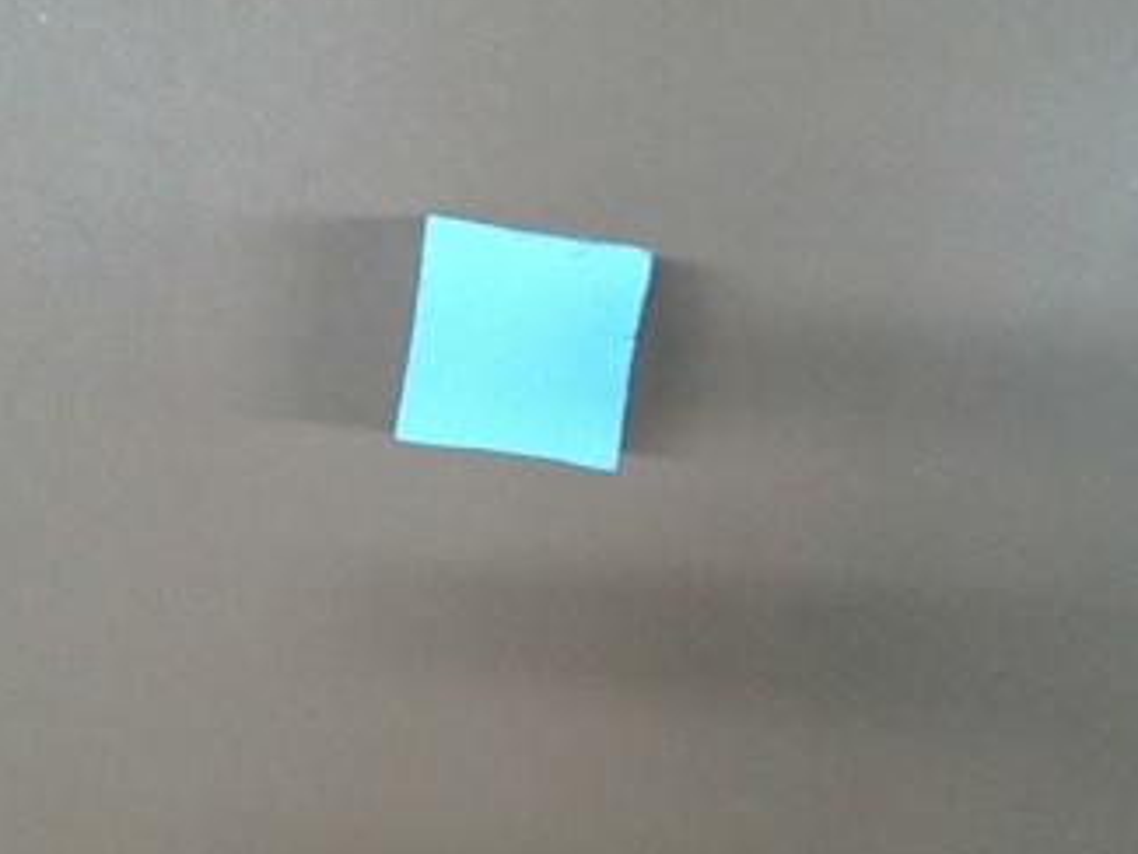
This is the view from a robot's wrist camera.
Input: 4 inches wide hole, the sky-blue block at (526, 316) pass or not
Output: yes
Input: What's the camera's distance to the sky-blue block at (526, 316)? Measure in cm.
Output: Roughly 35.0 centimetres.
